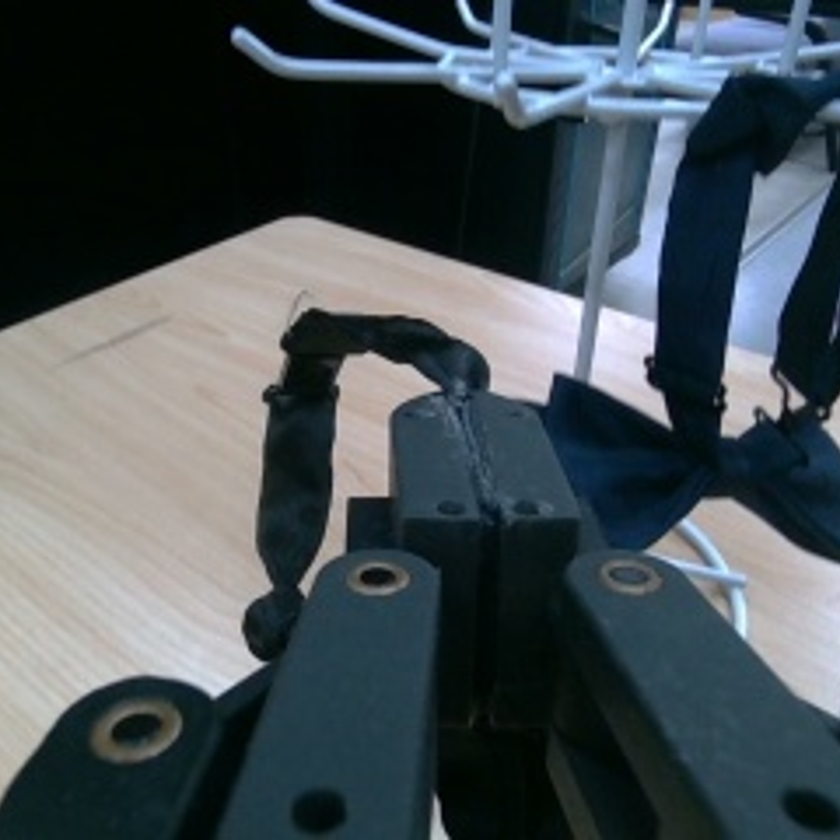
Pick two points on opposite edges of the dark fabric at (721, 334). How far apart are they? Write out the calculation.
Real span ≈ 10.2 cm
Edges: (710, 494), (740, 78)
Span in pixels = √((740 − 710)² + (494 − 78)²) = 417 px
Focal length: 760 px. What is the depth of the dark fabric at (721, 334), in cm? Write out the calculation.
Depth = focal length × real span / span in pixels = 760 × 10.2 / 417 = 18.6 cm
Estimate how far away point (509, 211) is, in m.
1.504
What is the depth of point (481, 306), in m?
0.537
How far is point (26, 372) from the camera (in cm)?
46.7
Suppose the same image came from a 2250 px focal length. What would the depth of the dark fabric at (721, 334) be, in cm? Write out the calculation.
Depth = focal length × real span / span in pixels = 2250 × 10.2 / 417 = 55.0 cm
